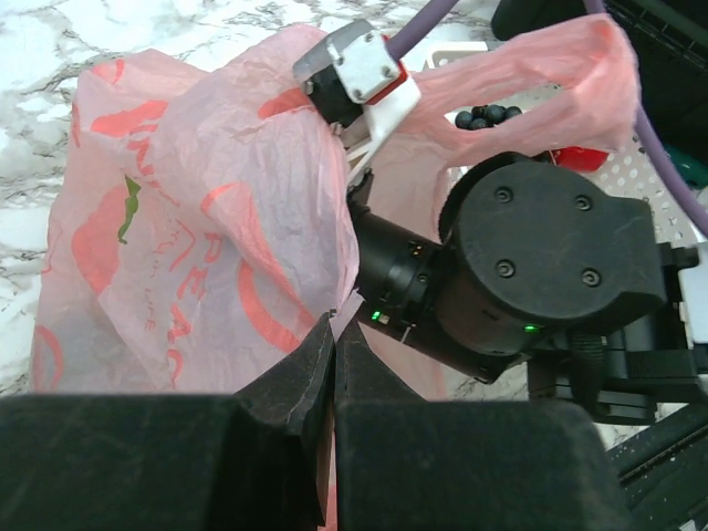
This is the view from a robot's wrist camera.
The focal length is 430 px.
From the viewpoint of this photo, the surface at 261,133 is 6.9 inches away.
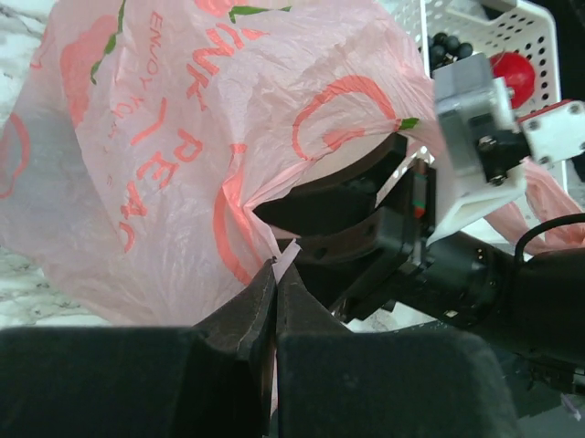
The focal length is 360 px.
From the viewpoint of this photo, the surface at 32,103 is 11.0 inches away.
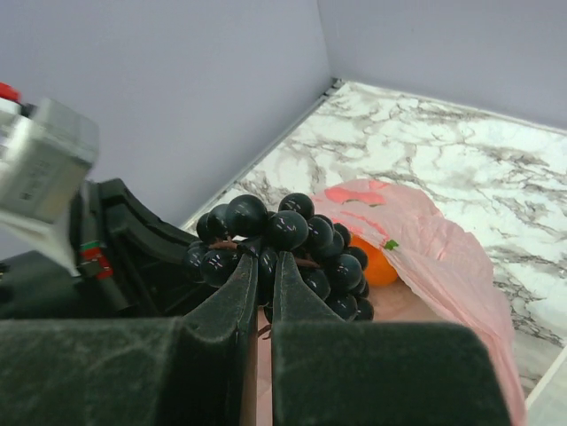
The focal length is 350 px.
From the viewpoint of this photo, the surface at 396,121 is 26.5 inches away.
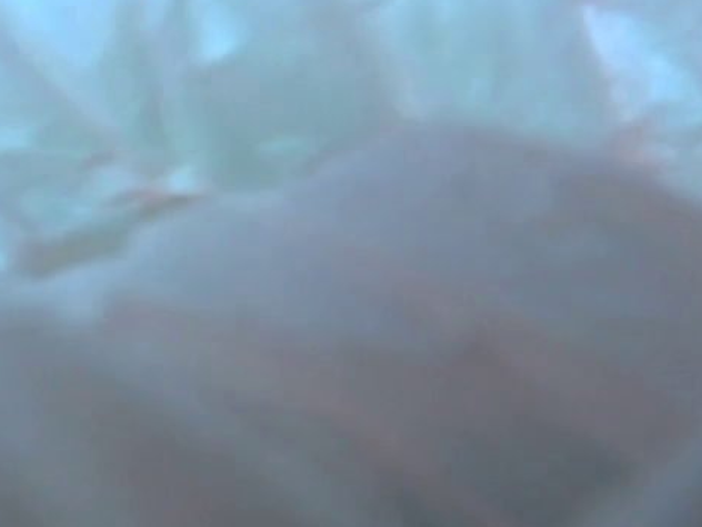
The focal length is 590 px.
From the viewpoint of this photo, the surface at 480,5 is 7.5 inches away.
